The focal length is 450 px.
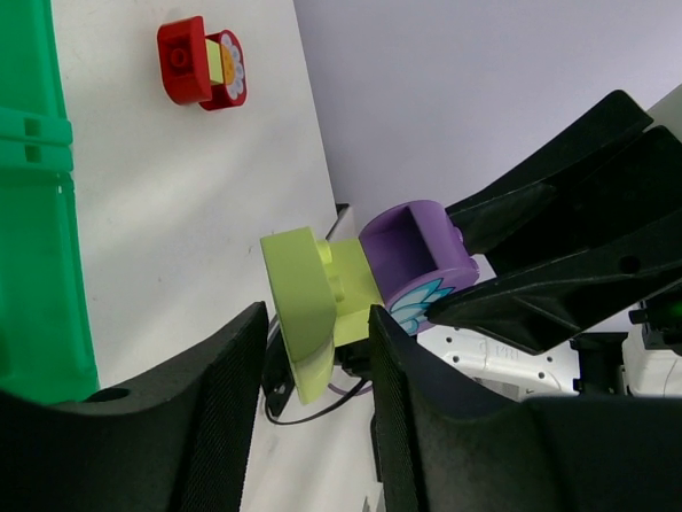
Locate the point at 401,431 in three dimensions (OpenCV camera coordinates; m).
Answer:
(0.010, 0.029, 0.075)

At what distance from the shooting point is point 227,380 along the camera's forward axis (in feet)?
0.320

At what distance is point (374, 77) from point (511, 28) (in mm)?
187

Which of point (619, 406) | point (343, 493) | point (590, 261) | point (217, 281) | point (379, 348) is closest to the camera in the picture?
point (619, 406)

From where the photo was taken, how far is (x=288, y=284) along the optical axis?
0.496 feet

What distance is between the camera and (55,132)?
0.563ft

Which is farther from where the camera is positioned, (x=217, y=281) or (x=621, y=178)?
(x=217, y=281)

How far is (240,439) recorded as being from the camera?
0.363 feet

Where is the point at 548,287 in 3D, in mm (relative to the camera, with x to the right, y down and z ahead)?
(83, 13, 180)

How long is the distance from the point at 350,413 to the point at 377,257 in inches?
26.20

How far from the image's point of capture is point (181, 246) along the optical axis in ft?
1.190

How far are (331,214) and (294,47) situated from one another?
243mm

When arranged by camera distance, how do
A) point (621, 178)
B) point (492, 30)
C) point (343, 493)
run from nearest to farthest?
1. point (621, 178)
2. point (492, 30)
3. point (343, 493)

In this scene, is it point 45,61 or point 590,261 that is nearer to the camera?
point 590,261

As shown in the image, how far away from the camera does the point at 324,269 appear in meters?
0.154

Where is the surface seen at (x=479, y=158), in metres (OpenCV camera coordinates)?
(0.205, -0.143, 0.667)

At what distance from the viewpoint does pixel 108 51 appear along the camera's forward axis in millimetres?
294

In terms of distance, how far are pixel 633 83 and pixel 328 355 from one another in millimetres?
602

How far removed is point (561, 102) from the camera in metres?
0.600

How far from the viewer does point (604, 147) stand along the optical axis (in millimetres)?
195

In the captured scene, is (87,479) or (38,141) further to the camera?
(38,141)

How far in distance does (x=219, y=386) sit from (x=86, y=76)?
0.886 feet

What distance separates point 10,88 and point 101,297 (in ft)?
0.433
